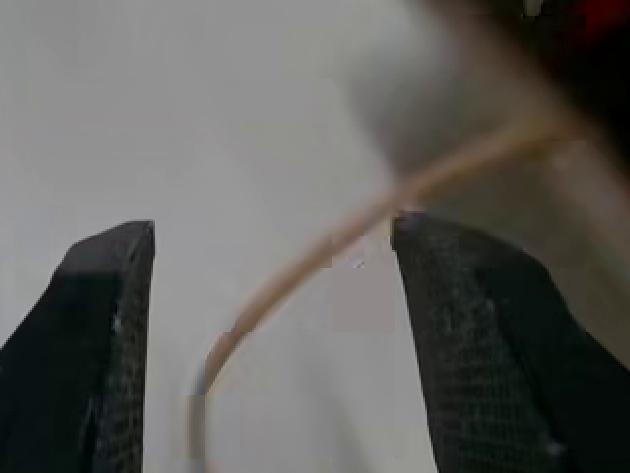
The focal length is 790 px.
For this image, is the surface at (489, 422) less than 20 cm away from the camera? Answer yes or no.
Yes.

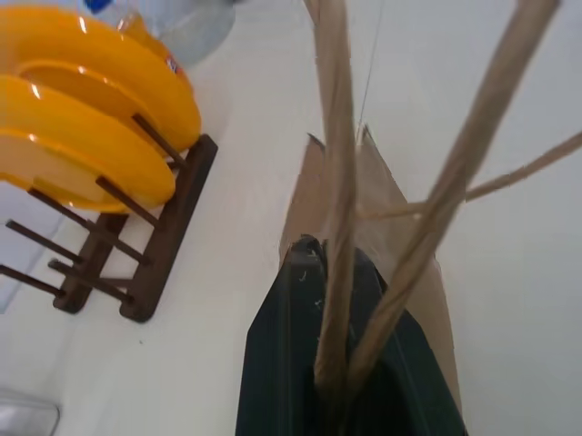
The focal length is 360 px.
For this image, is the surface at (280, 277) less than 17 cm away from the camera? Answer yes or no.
Yes.

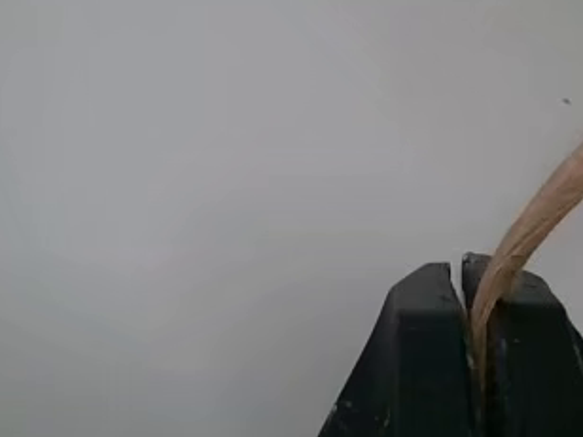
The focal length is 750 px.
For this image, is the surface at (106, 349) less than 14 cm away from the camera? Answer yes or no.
Yes.

